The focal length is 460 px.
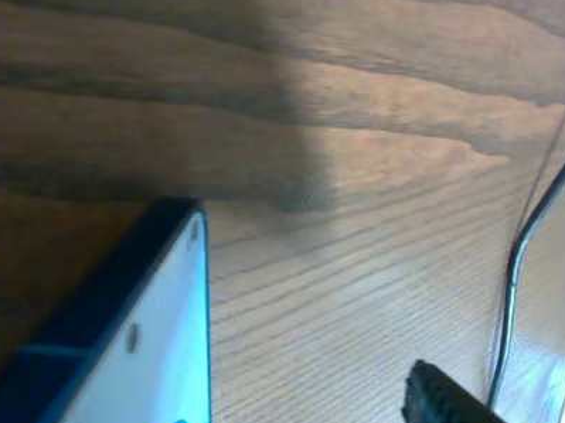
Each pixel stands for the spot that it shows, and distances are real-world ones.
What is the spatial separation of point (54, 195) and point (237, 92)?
3.7 centimetres

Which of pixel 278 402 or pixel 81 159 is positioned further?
pixel 278 402

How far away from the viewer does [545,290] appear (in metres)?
0.269

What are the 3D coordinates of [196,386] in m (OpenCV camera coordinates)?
(-0.018, 0.036, 0.094)

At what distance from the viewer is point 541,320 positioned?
0.929ft

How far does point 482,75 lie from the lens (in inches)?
5.67

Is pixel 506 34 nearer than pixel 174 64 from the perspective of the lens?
No

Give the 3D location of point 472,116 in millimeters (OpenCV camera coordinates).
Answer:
(61, -30, 149)

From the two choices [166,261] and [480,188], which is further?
[480,188]

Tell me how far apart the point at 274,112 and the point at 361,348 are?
0.090 metres

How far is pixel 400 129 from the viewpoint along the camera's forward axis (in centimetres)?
12.5

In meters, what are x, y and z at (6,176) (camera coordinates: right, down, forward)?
(-0.040, -0.005, 0.067)

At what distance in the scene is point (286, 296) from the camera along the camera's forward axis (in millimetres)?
116

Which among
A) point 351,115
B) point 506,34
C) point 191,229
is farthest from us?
point 506,34

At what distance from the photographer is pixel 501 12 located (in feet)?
0.458

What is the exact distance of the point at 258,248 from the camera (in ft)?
0.343

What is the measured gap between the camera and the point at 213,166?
0.293 feet

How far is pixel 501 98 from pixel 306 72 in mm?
92

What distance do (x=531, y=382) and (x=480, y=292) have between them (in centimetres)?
17.5

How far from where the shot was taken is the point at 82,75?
0.227ft

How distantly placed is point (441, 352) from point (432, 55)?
128 millimetres

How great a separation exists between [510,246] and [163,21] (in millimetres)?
188

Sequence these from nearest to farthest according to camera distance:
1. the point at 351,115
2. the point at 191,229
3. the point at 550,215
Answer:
1. the point at 191,229
2. the point at 351,115
3. the point at 550,215
